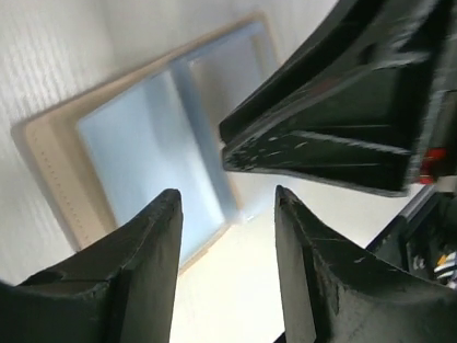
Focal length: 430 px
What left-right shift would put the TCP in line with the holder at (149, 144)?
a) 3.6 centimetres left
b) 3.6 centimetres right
a
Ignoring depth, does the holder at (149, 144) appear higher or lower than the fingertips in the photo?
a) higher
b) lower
a
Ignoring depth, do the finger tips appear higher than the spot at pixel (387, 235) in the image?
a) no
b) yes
b
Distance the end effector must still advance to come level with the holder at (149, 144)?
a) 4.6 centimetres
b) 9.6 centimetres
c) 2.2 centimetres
a
